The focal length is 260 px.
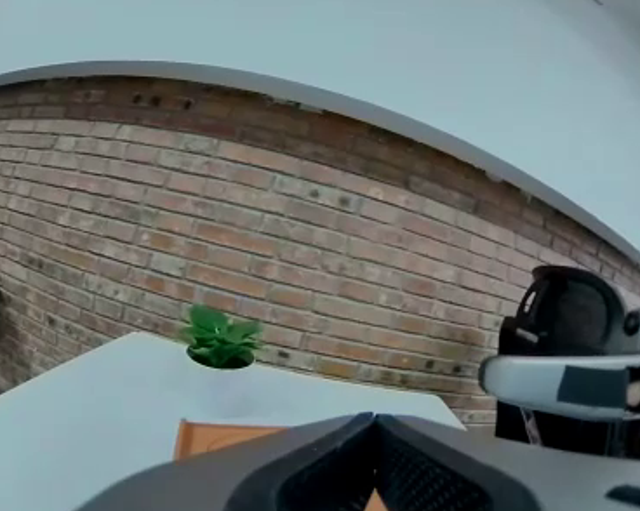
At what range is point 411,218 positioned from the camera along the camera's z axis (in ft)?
2.45

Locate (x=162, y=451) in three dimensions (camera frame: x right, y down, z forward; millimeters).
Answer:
(-220, 246, 278)

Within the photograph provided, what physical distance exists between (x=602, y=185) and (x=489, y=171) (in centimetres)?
51.6

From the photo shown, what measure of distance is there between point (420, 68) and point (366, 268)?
0.58 m

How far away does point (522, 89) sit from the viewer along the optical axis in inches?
24.35

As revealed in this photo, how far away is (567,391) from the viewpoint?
0.08 meters

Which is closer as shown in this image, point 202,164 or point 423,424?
point 423,424

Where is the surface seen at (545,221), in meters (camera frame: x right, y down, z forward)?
(0.816, -0.148, 0.750)

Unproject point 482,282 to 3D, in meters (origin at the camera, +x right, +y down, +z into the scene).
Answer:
(0.528, 0.082, 0.748)

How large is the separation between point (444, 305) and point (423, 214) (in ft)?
0.96

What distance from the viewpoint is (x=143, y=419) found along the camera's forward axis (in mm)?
326

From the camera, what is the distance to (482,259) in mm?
748

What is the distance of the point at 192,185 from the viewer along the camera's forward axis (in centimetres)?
74.3

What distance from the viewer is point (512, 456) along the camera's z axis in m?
0.05

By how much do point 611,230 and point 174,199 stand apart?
4.966ft

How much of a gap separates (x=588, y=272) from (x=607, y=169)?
0.75 meters

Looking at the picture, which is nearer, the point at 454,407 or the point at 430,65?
the point at 430,65

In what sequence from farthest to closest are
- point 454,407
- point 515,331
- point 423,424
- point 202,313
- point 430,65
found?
point 454,407, point 430,65, point 515,331, point 202,313, point 423,424

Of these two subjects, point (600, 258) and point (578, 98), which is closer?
point (578, 98)

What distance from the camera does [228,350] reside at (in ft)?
1.24

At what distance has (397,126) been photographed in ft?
2.17

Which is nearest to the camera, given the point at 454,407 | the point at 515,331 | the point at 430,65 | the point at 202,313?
the point at 202,313

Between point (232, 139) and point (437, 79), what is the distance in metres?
0.60
